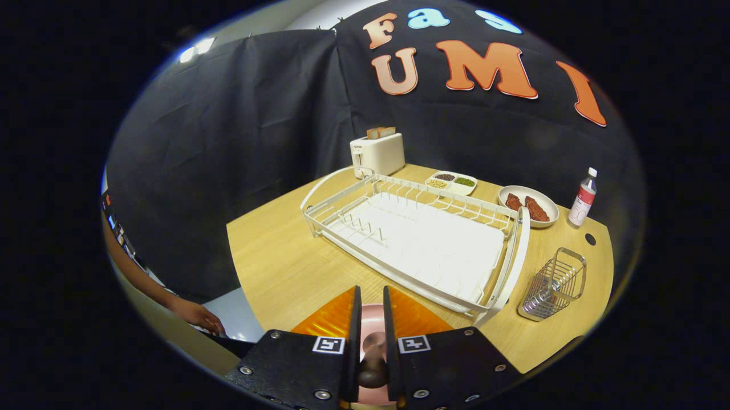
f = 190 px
(1) Depth of the wooden table at (x=274, y=256) from the viewer? Give it in inches. Roughly is fine.
Solution: 14
(2) Any idea how far the orange ribbed plate at (x=327, y=319) is from the white toaster at (x=377, y=154)? Give it in inches. Roughly is fine.
Solution: 22
(3) distance from camera to the white toaster at (x=377, y=154)? Give it in inches. Roughly is fine.
Solution: 22
(4) What is the true 3D distance from the surface at (x=320, y=255) to the wooden table at (x=274, y=256)? Give it in inches. Roughly is fine.
Solution: 4
(5) Report the depth value at the surface at (x=389, y=107). Give it in inches. Roughly is fine.
Solution: 31
